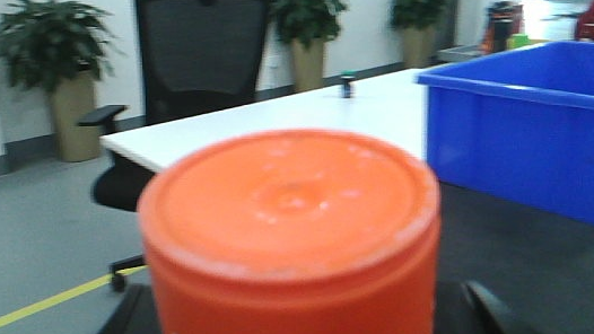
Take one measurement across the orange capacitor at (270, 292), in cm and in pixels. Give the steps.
Real size ≈ 4.1 cm
Endpoints: (154, 292), (434, 292)
Size in pixels = 434 - 154 = 280 px
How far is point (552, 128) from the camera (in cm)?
74.0
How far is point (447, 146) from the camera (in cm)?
86.5
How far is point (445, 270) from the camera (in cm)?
66.2
